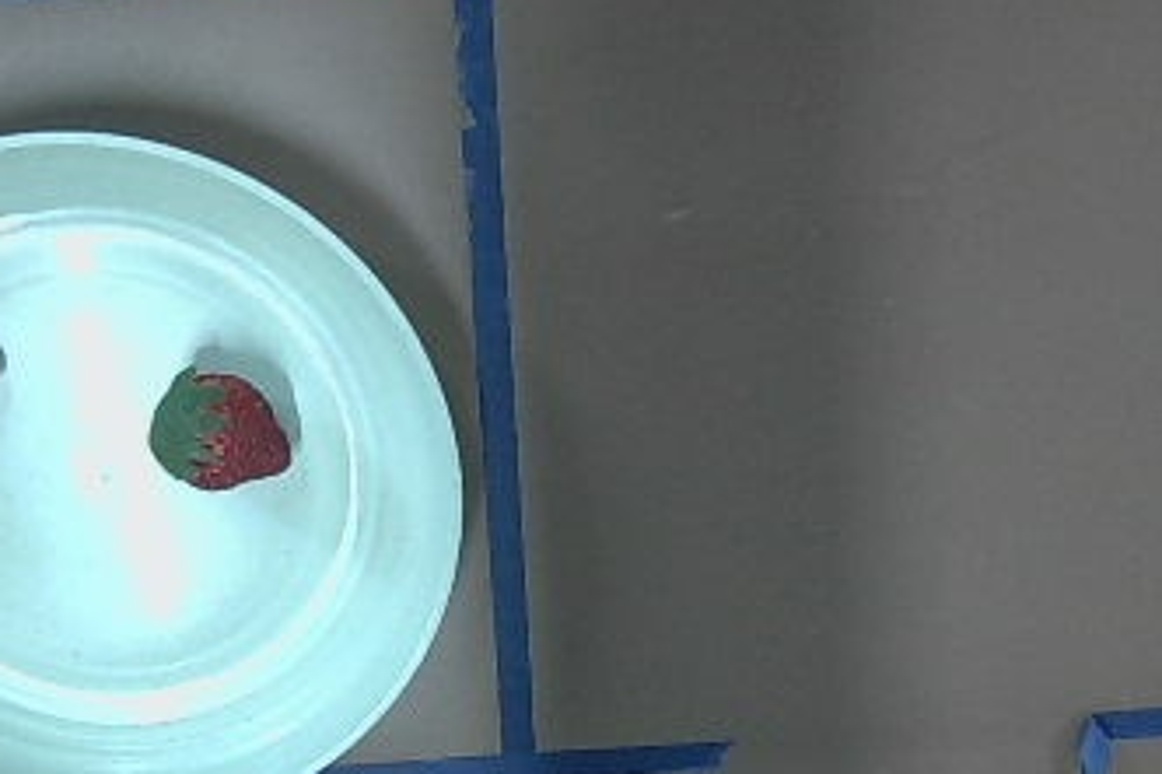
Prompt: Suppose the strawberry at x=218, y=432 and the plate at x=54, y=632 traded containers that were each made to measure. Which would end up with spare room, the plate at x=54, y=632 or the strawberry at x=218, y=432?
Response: the strawberry

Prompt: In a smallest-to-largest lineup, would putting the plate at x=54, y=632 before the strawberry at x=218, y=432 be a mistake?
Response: yes

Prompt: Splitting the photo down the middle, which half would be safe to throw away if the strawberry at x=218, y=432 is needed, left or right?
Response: right

